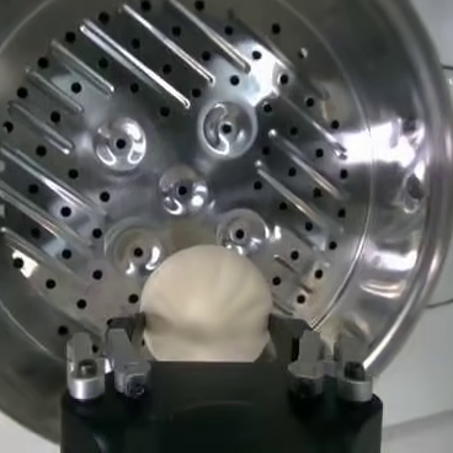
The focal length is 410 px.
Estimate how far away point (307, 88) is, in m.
0.285
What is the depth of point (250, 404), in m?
0.140
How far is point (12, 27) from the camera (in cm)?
23.3
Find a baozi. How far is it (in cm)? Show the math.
Location: (204, 304)
Opposite edges: (139, 303), (271, 303)
Apparent size = 271 − 139 = 132 px
Physical size ≈ 7.8 cm
Depth = focal length × physical size / apparent size = 410 × 7.8 / 132 = 24.2 cm
